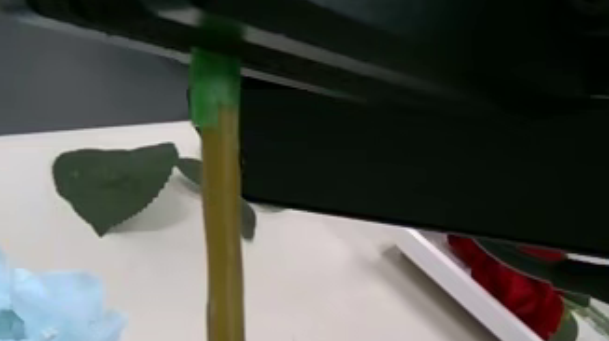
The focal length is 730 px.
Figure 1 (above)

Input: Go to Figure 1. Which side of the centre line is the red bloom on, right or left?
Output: right
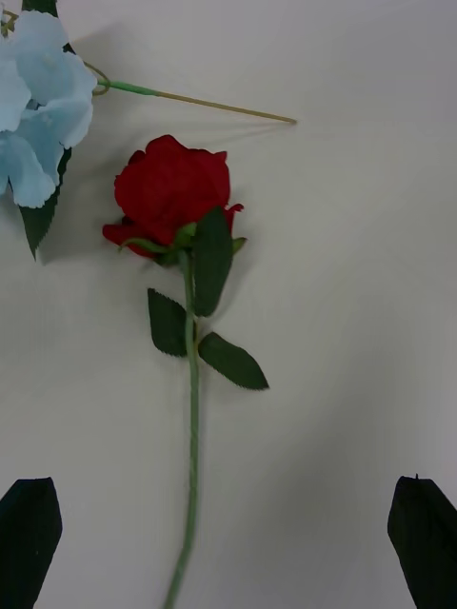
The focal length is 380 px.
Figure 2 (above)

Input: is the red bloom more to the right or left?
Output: left
